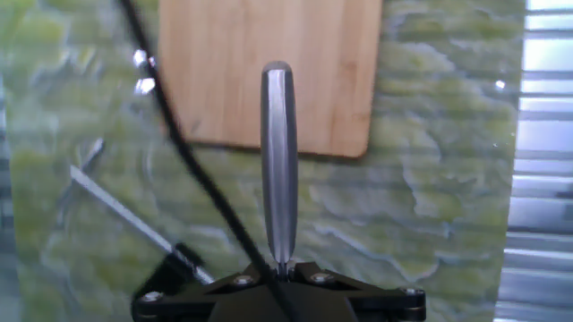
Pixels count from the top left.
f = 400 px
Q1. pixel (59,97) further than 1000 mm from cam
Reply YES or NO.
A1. NO.

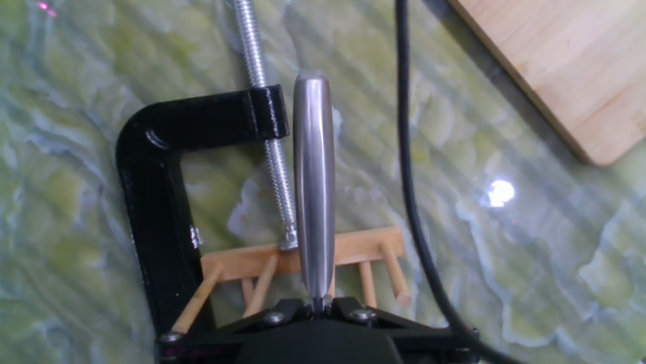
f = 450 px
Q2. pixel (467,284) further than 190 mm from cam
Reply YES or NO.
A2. YES.

